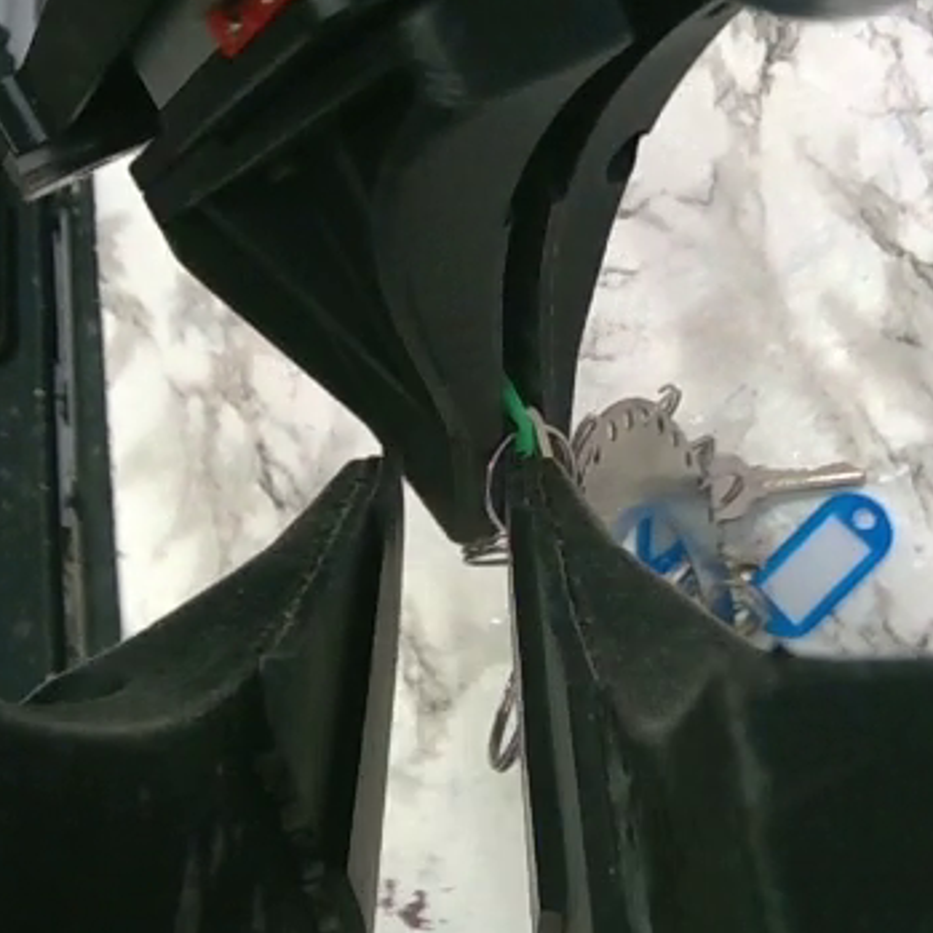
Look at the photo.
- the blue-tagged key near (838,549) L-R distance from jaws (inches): 4.1 to the right
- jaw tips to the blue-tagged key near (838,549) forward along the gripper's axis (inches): 2.6
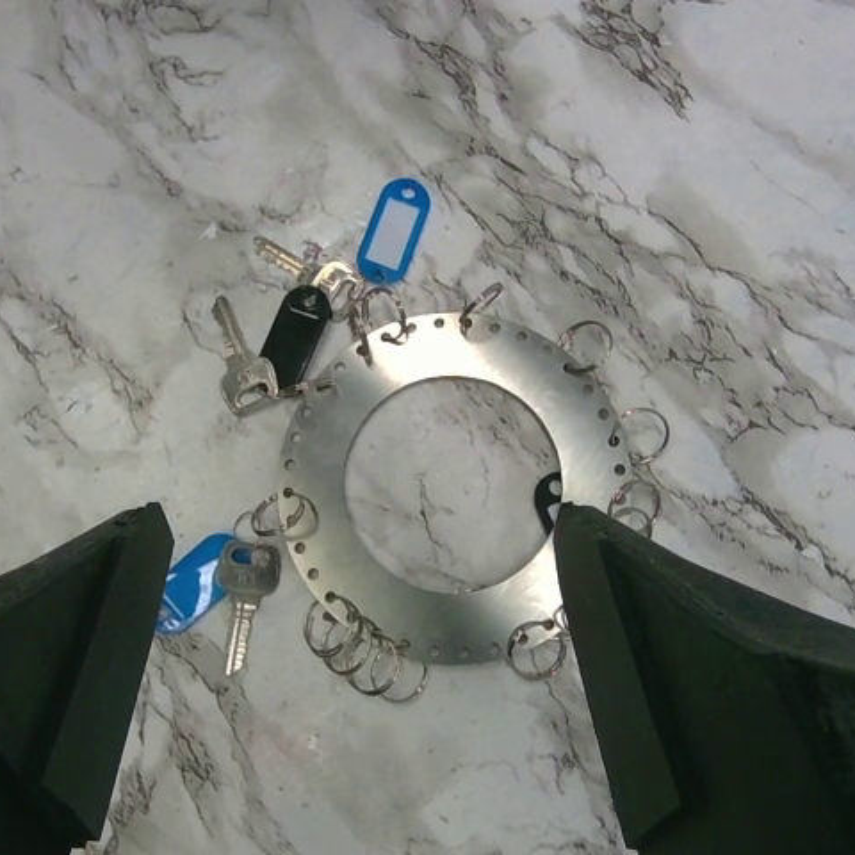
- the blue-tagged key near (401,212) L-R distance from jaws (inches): 0.5 to the right
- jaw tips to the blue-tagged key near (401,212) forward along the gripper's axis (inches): 7.2
